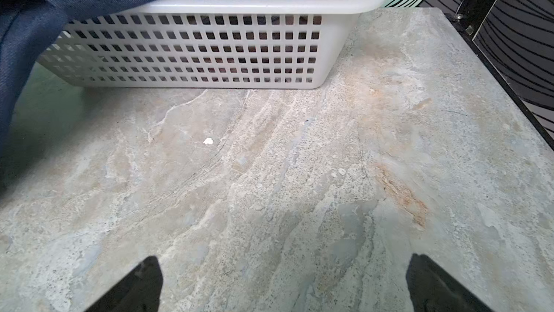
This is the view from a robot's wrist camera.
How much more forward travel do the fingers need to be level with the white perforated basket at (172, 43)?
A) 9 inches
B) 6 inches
B) 6 inches
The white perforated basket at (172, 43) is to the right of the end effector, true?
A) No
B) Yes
A) No
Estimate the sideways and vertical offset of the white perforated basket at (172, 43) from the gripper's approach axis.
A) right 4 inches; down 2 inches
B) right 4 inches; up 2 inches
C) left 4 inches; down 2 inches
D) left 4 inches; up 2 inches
D) left 4 inches; up 2 inches
